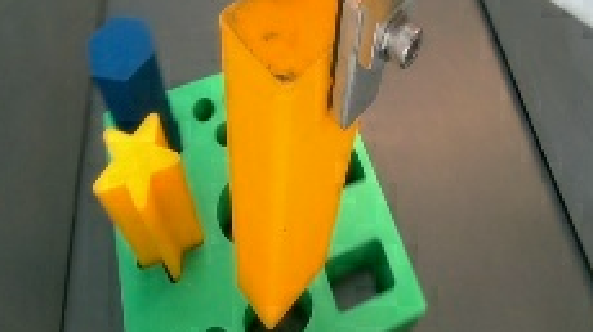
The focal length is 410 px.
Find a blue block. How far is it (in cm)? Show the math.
Location: (119, 52)
Endpoints: (105, 96), (162, 79)
Apparent size = sqrt((162 - 105)**2 + (96 - 79)**2) = 59 px
True size ~ 4.2 cm
Distance from the camera = focal length * true size / apparent size = 410 * 4.2 / 59 = 29.2 cm
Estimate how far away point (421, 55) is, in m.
0.49
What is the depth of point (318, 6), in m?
0.14
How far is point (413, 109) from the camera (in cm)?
46.0
